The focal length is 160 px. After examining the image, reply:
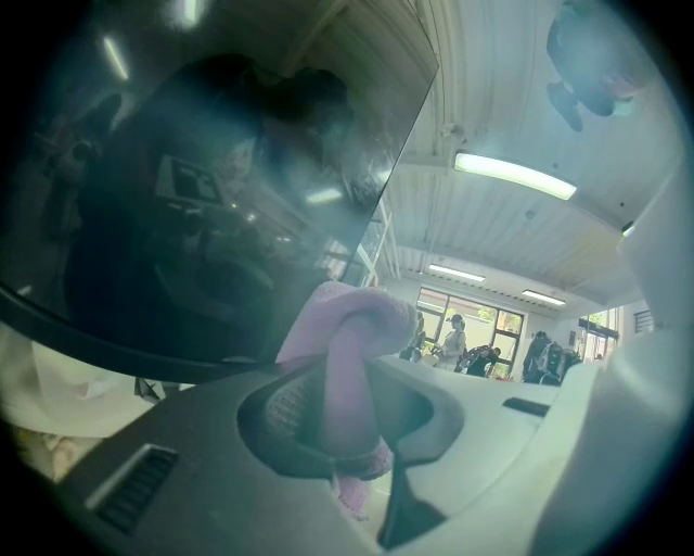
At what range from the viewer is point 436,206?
2305 millimetres

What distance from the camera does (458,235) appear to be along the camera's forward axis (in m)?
2.67

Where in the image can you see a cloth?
(350, 357)

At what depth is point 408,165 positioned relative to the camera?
1609mm

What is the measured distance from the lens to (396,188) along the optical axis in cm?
230.4

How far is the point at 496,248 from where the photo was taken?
243.4cm

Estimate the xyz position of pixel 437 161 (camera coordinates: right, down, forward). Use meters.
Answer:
(1.027, -1.296, 1.483)

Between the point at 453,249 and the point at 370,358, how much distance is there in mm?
3770

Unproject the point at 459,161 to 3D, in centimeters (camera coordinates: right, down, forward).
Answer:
(100.3, -102.2, 110.7)

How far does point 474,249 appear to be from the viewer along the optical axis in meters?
2.80

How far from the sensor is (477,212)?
1994mm

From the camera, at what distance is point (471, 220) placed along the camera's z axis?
2210 millimetres
